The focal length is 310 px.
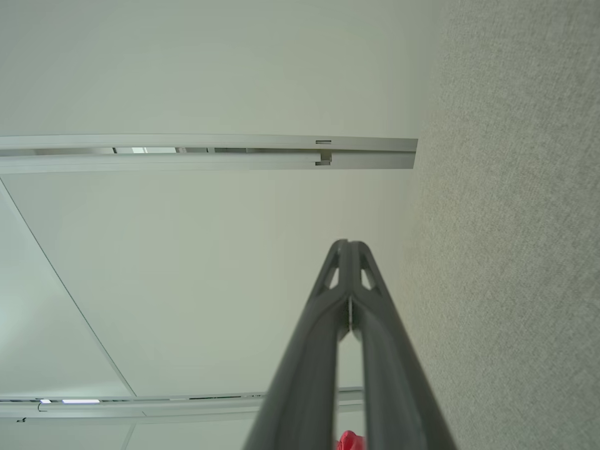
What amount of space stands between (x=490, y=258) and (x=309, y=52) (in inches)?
18.81

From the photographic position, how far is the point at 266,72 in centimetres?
56.0

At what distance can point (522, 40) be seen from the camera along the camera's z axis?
0.18m

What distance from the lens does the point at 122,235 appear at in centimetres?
74.8

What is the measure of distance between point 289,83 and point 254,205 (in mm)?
262

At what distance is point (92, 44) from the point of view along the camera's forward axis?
559 millimetres

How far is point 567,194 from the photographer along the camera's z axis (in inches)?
5.63

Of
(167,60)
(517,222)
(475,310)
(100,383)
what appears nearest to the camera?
(517,222)

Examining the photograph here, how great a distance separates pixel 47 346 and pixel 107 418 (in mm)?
349

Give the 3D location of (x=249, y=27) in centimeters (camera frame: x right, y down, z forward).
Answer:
(-8.5, -33.4, 52.9)

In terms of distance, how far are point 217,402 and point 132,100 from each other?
93.8 cm

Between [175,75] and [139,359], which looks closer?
[175,75]

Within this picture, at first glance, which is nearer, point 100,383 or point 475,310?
point 475,310

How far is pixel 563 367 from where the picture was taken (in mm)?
147

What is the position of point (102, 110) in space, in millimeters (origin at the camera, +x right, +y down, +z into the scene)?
(-367, -213, 614)

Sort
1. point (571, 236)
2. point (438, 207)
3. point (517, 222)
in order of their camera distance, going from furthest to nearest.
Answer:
point (438, 207) > point (517, 222) > point (571, 236)

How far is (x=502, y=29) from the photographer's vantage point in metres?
0.20

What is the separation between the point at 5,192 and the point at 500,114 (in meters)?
0.92

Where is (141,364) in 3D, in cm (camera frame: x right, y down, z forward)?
(-46.5, 41.2, 96.6)

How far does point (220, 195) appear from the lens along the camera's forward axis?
26.99 inches

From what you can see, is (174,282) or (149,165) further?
(174,282)

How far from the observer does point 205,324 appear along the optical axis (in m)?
0.88

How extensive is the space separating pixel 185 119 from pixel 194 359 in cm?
68.7
